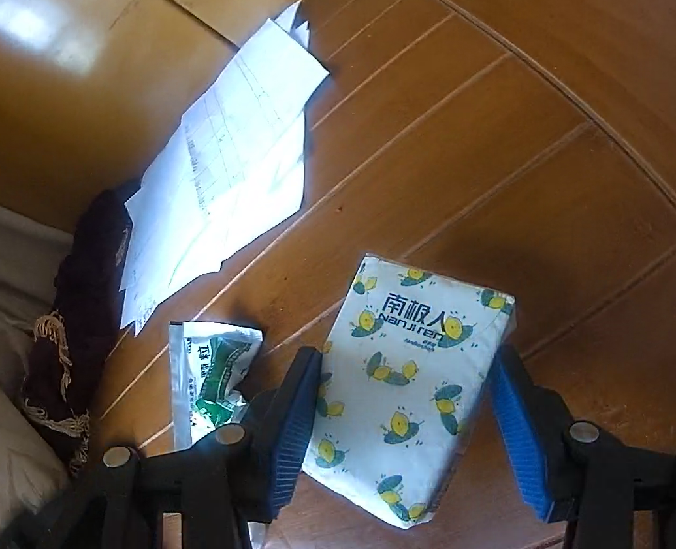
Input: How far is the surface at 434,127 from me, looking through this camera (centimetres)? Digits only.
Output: 18.4
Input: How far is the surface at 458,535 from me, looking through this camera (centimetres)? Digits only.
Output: 11.8
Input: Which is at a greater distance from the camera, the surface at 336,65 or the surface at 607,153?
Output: surface at 336,65
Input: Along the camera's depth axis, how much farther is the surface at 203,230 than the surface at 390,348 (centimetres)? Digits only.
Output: 18.8
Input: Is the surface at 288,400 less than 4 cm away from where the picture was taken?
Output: no
